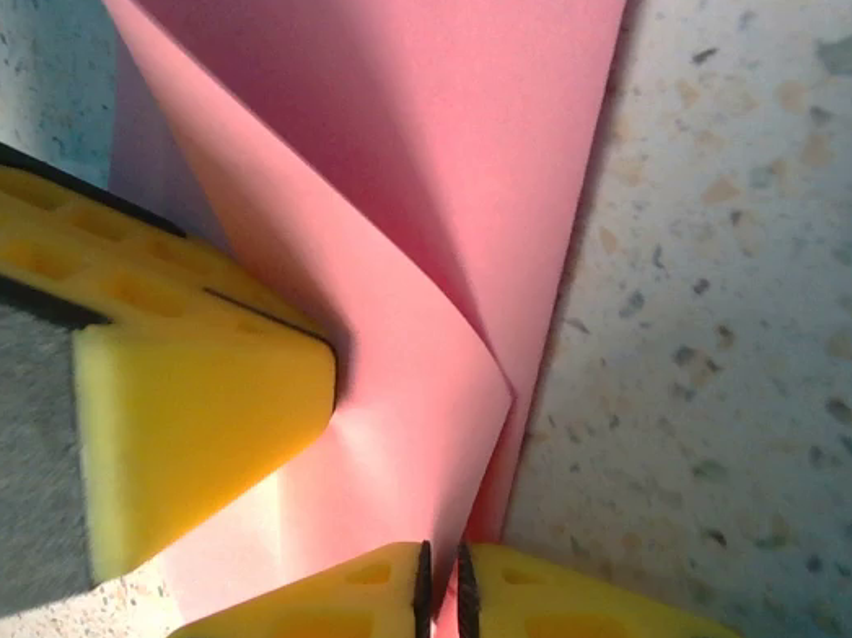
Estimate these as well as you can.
1. From the gripper's perspective, how far above or below its aim is the paper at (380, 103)? Tell me briefly.
Looks like 6.3 cm up.
2. Robot self-check: advance 4 cm in gripper direction; still short of the paper? Write 1 for yes and 0 for no.
0
3. Sideways adjustment for the paper? Tell me briefly.
Roughly 0.9 cm to the left for the paper.
